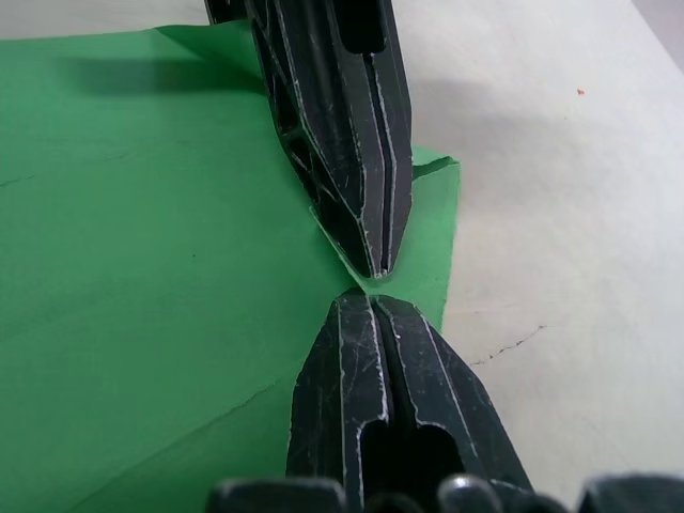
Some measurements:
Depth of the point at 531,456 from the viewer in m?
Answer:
0.110
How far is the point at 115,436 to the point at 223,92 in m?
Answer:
0.092
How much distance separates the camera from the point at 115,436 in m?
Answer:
0.081
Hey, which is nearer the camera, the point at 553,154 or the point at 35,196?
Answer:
point at 35,196
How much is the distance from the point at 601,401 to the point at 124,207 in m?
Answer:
0.144
